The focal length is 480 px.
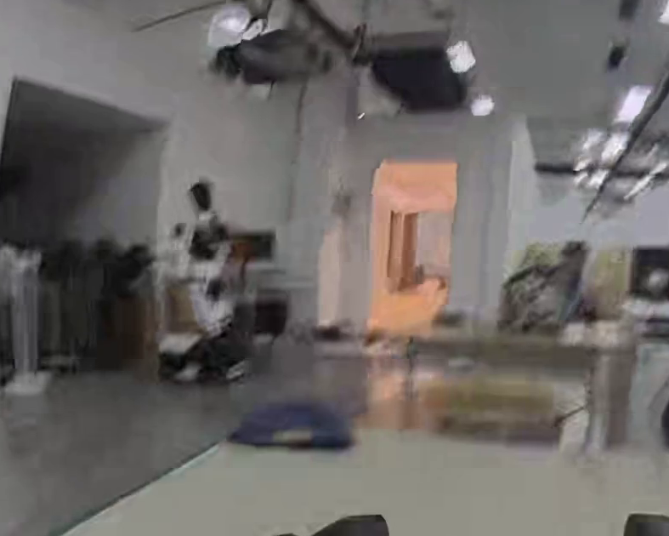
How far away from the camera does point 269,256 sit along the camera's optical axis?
616.5cm

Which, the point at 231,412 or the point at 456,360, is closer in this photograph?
the point at 456,360

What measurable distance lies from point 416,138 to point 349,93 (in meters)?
1.185

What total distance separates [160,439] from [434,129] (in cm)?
549.5

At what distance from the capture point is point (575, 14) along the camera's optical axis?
6.567 m

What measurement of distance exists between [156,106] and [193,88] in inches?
24.93

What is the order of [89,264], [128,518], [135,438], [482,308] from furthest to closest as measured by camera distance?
[482,308]
[89,264]
[135,438]
[128,518]

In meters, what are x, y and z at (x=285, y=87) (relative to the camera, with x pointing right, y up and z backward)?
(-0.819, 2.558, -6.789)

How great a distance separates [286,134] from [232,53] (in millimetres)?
1408

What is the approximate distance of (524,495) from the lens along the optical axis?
0.772 m

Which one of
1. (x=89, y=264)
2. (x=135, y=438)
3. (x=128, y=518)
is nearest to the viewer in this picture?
(x=128, y=518)

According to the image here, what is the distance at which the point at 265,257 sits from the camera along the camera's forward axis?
6.096 metres

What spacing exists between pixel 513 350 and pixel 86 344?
4427mm

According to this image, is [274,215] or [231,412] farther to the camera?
[274,215]

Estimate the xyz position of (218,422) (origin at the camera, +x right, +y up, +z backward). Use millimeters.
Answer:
(-771, -938, -2975)

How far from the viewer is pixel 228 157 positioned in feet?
19.522

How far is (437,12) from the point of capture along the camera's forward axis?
24.231 feet

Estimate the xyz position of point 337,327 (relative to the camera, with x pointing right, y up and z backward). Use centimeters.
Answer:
(3.4, -82.1, -673.9)

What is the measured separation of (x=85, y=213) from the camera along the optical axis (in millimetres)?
5482

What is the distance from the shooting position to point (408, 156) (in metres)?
6.840

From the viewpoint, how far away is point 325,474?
2.965 feet

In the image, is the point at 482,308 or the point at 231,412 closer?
the point at 231,412

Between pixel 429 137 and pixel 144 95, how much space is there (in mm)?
3897
